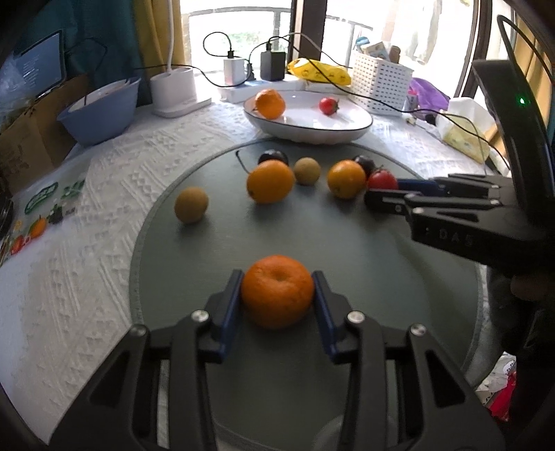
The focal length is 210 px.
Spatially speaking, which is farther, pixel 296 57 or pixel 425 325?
pixel 296 57

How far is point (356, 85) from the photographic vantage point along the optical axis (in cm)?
34.6

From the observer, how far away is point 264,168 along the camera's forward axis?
15.6 cm

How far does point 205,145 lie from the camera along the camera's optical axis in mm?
235

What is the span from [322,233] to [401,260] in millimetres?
68

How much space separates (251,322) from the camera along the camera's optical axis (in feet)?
0.374

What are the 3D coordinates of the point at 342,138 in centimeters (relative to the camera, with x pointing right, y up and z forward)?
(7.3, 9.4, 21.2)

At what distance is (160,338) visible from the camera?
66 mm

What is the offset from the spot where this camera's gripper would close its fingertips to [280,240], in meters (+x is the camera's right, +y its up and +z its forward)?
(0.004, 0.023, 0.021)

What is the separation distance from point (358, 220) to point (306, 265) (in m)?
0.063

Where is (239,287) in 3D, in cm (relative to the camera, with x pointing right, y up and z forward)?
(-1.8, -3.2, 10.3)

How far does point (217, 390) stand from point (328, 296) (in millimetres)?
81

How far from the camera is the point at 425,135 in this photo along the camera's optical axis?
1.010ft

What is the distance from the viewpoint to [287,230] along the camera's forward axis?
0.158 meters

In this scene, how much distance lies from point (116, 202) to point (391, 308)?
256mm

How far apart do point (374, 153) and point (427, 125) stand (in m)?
0.248

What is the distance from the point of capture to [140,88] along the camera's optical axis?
0.312m

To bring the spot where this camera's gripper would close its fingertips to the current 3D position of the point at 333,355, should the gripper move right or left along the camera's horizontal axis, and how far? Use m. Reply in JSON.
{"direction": "right", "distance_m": 0.021}

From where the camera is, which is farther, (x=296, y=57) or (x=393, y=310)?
(x=296, y=57)

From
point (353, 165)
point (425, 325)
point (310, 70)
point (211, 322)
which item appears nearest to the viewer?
point (211, 322)

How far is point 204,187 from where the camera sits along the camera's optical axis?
18.4 cm

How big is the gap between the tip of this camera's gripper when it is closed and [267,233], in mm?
37

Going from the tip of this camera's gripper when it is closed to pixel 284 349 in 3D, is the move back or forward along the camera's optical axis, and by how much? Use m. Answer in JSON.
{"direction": "back", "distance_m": 0.026}

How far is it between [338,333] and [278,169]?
4.81 inches

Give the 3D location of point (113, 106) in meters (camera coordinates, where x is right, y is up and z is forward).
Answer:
(-0.240, 0.173, 0.208)

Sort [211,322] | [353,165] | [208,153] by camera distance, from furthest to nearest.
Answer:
1. [208,153]
2. [353,165]
3. [211,322]

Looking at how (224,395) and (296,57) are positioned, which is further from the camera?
(296,57)
